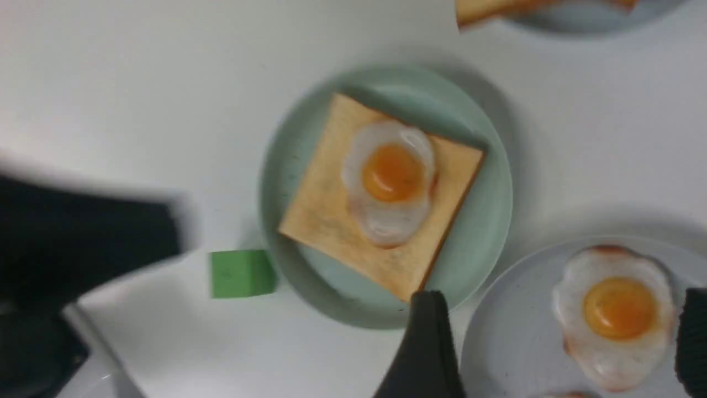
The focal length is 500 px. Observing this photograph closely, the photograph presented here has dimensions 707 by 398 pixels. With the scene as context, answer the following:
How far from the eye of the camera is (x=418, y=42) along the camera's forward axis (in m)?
0.381

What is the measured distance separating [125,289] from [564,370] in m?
0.373

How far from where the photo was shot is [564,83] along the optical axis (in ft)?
1.144

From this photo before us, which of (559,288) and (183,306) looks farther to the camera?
(183,306)

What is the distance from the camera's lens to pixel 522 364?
0.348m

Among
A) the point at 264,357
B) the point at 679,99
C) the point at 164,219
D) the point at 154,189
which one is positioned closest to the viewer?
the point at 164,219

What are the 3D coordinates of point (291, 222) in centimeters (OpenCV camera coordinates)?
(-5.6, 1.1, 38.7)

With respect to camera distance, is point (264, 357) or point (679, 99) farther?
point (264, 357)

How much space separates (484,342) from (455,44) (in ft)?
0.712

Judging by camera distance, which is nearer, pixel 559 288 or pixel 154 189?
pixel 559 288

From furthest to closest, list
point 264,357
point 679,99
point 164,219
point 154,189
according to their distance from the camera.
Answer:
point 154,189, point 264,357, point 679,99, point 164,219

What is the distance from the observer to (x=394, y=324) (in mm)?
357

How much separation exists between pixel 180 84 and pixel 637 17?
0.363m

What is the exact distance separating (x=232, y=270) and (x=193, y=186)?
0.327ft

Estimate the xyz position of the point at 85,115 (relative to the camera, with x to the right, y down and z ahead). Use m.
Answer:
(-0.266, -0.089, 0.482)

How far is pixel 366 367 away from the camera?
1.258 feet

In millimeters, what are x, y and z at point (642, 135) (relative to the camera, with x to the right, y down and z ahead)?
(184, -48, 333)

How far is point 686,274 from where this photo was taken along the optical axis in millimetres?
319

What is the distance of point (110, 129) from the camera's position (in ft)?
1.547

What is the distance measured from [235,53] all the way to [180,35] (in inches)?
2.38

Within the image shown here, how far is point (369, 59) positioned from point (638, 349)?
27.8 cm

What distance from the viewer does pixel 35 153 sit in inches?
19.63

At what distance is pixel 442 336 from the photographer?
9.8cm
